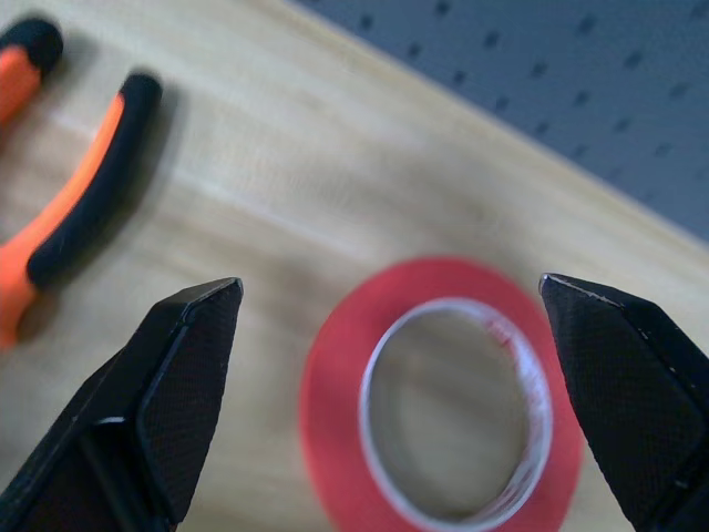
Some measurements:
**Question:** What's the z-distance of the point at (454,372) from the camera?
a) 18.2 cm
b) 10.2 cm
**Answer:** a

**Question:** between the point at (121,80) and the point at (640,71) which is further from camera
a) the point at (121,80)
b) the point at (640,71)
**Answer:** b

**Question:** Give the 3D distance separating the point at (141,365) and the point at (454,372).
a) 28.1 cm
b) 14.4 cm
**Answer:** b

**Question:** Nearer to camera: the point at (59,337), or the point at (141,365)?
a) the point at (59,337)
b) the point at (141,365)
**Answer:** b

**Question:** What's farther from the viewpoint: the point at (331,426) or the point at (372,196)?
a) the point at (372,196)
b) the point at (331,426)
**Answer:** a

